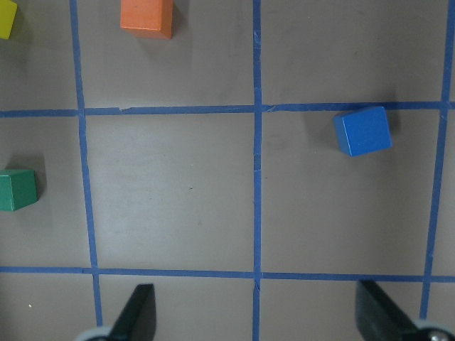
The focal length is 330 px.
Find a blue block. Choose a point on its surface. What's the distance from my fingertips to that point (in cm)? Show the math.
Where the fingertips would meet: pixel (253, 289), depth ≈ 16.0 cm
Blue block: pixel (362, 129), depth ≈ 38.7 cm
Ahead = object depth − fingertip depth = 38.7 − 16.0 = 22.7 cm
Right of the fingertips ≈ 14.5 cm
Down from the fingertips ≈ -10.6 cm
Straight-line distance = √(ahead² + right² + down²) = √(22.7² + 14.5² + (-10.6)²) = 28.9 cm
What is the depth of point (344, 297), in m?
0.48
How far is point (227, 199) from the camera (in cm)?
46.8
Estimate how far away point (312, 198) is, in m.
0.46
